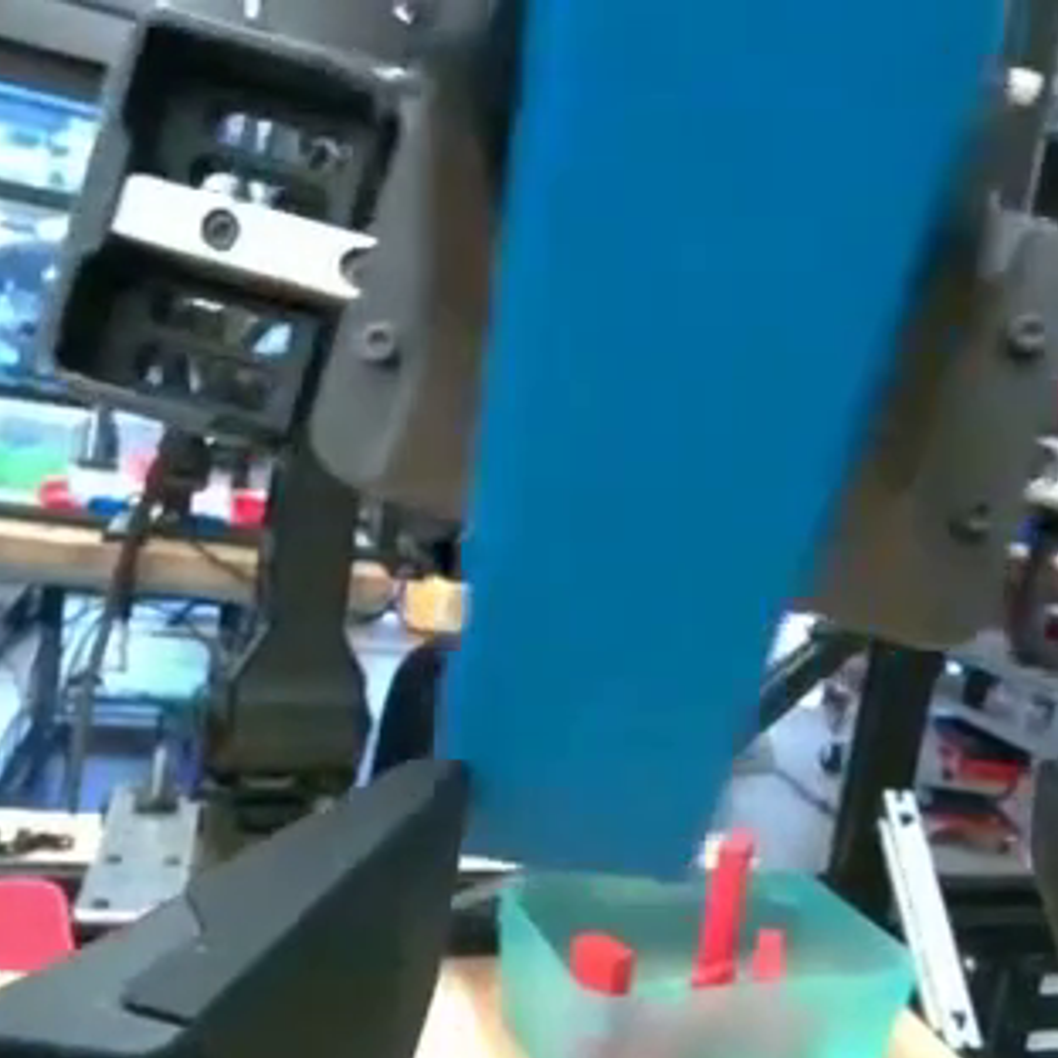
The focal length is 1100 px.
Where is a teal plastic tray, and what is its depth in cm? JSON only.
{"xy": [666, 1052], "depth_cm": 47.8}
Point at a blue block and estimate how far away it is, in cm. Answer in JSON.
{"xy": [740, 140], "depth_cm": 8.4}
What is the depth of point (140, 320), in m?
0.169
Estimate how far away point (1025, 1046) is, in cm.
74.4
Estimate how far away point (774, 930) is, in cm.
61.3
